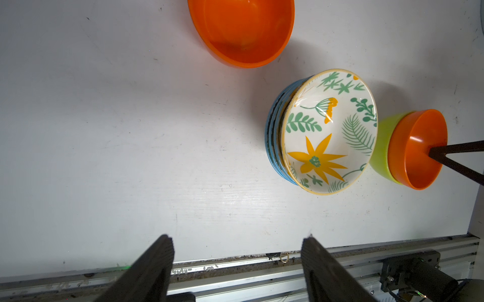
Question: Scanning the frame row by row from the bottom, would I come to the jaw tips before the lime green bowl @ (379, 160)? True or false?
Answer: True.

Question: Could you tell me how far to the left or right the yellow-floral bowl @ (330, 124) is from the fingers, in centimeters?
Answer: From here, 12 centimeters right.

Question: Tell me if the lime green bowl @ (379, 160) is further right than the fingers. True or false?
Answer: True

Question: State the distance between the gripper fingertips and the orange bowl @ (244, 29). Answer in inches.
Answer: Looks like 9 inches.

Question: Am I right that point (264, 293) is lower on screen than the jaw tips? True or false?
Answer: True.

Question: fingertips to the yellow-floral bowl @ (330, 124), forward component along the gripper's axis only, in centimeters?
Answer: Around 15 centimeters to go.

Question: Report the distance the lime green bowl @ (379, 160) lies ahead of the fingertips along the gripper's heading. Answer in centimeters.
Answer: 17 centimeters forward.

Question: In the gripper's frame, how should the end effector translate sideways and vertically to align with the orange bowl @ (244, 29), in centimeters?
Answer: Go 1 centimeter right and 12 centimeters up.

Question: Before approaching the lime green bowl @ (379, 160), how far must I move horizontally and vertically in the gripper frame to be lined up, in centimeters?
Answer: You'd move 22 centimeters right and 5 centimeters down.

